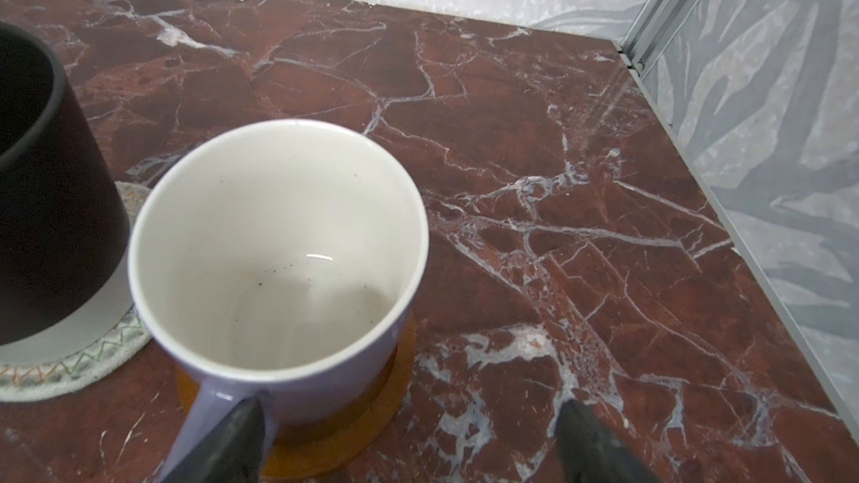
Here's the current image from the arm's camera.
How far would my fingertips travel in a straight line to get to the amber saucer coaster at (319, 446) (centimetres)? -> Roughly 8.5 cm
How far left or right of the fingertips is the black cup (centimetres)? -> Left by 11.0 cm
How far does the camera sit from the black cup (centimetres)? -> Roughly 10.6 cm
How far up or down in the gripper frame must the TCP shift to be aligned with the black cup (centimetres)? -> Up by 3.4 cm
